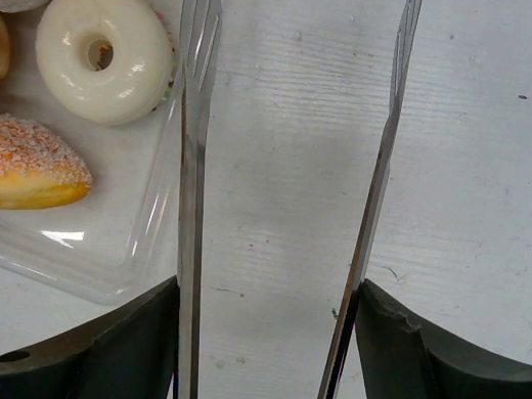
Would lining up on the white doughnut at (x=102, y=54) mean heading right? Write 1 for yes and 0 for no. 0
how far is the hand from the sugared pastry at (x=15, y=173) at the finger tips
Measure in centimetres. 15.1 cm from the fingertips.
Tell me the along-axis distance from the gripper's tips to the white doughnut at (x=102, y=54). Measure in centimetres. Approximately 12.7 cm.
